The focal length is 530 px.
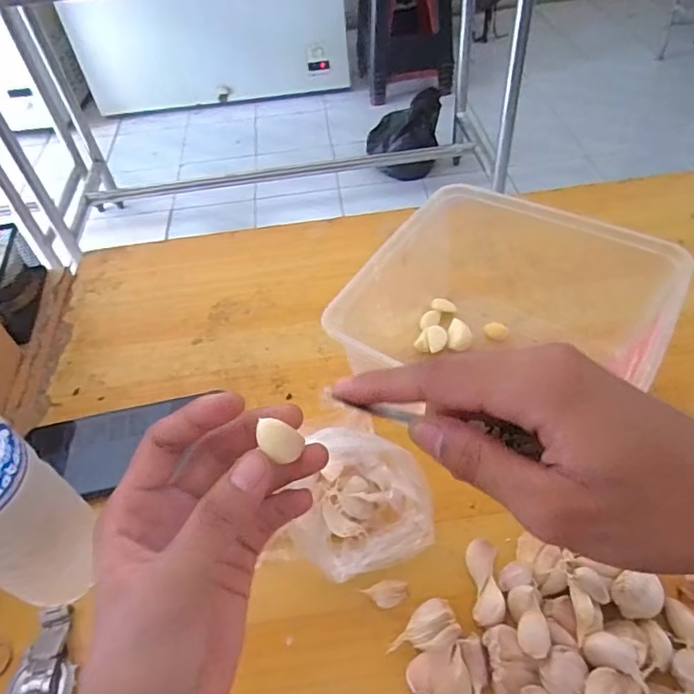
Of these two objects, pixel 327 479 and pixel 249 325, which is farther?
pixel 249 325

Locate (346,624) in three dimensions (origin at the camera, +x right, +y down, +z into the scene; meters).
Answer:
(0.000, 0.174, 0.334)

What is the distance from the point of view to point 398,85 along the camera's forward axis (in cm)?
226.6

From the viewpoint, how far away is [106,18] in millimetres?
2110

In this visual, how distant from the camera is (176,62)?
88.51 inches

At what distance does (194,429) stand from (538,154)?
212.8 centimetres

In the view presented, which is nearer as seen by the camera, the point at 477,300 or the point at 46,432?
the point at 46,432

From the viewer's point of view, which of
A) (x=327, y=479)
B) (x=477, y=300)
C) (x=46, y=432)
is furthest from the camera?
(x=477, y=300)

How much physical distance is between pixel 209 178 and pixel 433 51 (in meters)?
1.091

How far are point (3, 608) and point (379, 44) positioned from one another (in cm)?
216.1

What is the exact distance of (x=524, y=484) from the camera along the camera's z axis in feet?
0.646

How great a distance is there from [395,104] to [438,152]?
0.634 m

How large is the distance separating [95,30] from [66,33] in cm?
11.4

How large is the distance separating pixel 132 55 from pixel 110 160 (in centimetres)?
47.6

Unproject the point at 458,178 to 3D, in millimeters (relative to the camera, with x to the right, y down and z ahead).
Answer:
(371, -561, 1785)

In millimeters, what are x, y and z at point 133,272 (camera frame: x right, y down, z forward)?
(-225, -78, 564)

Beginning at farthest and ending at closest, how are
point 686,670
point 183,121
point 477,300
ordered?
point 183,121
point 477,300
point 686,670

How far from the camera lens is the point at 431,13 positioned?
207.2 cm

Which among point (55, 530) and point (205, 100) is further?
point (205, 100)

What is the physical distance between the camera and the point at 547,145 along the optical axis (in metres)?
2.063

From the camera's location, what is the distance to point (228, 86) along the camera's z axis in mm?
2303

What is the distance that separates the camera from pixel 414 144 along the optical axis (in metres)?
1.775

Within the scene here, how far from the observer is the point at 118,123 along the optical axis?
92.18 inches
